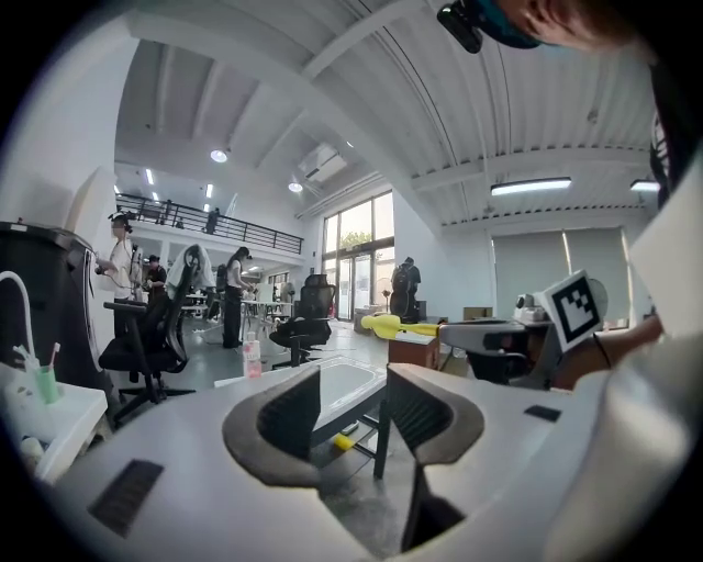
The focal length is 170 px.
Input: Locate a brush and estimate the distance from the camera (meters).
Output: (390, 325), 0.2 metres
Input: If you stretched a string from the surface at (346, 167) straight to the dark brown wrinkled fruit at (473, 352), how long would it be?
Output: I can't tell, because I don't see any dark brown wrinkled fruit.
